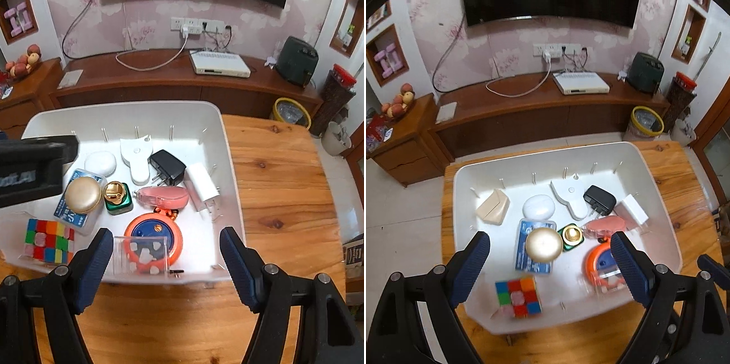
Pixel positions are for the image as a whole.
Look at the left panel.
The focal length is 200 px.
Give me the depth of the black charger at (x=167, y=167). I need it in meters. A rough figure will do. 0.29 meters.
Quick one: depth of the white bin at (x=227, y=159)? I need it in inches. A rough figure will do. 9 inches or so.
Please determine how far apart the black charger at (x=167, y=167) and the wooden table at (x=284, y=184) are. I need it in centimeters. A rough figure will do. The distance is about 21 centimeters.
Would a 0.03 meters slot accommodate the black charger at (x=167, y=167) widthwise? no
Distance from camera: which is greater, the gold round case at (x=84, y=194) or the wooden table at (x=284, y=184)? Farther: the wooden table
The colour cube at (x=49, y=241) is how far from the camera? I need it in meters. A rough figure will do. It's 0.20 meters away.
